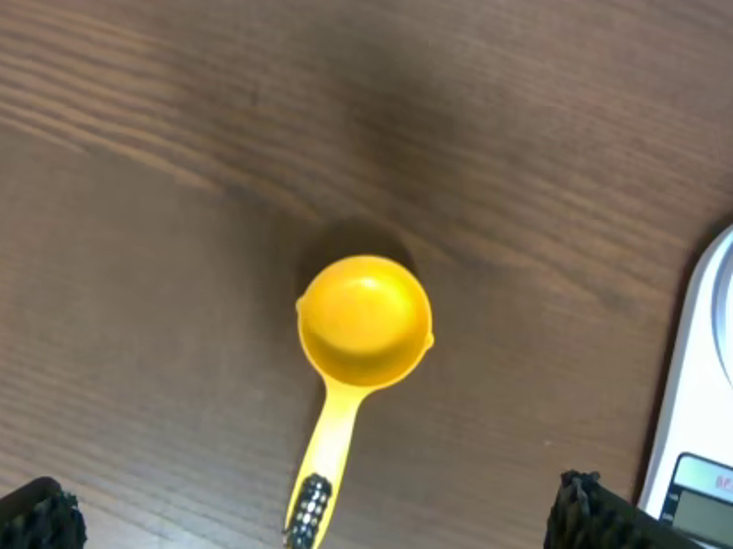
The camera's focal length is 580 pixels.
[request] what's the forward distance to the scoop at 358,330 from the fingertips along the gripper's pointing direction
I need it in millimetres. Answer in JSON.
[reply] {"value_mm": 200}
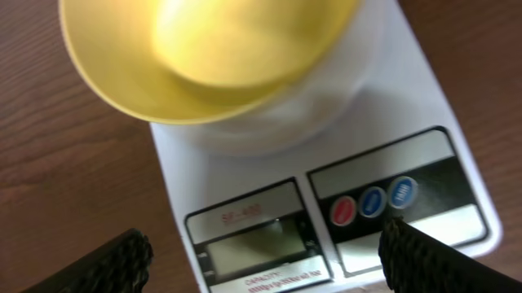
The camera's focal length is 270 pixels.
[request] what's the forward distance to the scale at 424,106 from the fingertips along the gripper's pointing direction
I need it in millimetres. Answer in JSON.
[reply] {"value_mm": 50}
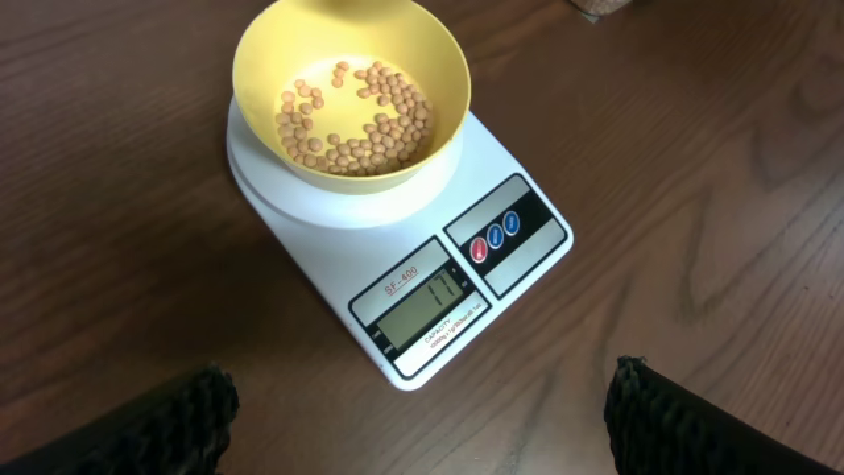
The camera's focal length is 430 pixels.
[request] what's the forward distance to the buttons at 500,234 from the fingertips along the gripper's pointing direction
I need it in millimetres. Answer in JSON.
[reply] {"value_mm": 174}
